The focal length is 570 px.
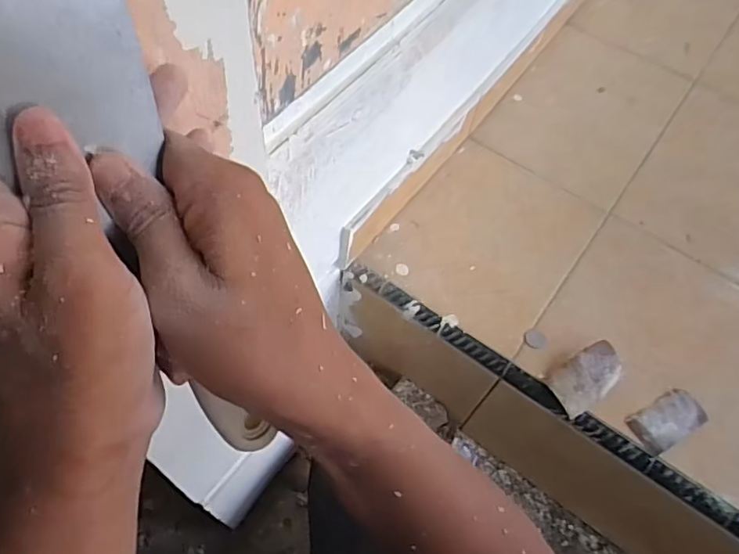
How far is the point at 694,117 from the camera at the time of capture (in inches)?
38.19

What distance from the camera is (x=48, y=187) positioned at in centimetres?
17.4

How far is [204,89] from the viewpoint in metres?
0.258

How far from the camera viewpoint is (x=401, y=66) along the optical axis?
1.964 ft

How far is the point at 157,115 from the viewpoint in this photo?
206 millimetres

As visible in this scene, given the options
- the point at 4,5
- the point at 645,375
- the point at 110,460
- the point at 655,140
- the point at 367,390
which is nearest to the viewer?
the point at 4,5

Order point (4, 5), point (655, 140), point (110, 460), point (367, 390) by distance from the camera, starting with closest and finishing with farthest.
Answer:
point (4, 5) → point (110, 460) → point (367, 390) → point (655, 140)

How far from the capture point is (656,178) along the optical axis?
91.2 cm

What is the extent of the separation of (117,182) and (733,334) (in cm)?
85.0

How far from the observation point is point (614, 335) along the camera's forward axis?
2.538 ft

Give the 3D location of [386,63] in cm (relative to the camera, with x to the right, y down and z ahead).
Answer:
(1.6, -21.2, 56.7)

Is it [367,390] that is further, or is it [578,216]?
[578,216]

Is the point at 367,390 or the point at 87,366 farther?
the point at 367,390

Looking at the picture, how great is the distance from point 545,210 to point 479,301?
18.4 cm

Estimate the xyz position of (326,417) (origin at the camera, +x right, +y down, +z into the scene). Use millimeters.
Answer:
(-16, 52, 209)

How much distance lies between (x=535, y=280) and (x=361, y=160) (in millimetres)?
331

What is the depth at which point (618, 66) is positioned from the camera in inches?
41.14

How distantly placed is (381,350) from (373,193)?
30.4cm

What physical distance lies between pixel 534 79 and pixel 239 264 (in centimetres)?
95.6

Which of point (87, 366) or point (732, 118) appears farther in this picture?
point (732, 118)

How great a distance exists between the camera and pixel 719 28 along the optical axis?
1.061 meters

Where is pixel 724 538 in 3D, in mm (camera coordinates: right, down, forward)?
(423, 313, 707)

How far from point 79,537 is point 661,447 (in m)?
0.698
